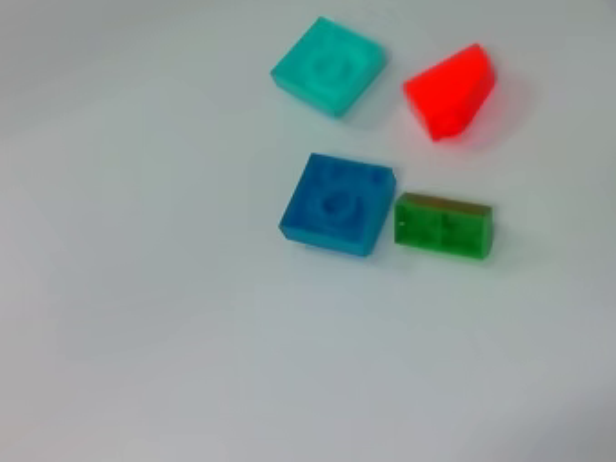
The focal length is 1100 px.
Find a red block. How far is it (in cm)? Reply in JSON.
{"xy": [453, 88], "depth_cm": 38.7}
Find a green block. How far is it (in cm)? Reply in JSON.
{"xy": [453, 228], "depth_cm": 36.1}
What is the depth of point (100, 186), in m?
0.423
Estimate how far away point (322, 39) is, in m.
0.422
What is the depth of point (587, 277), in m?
0.350
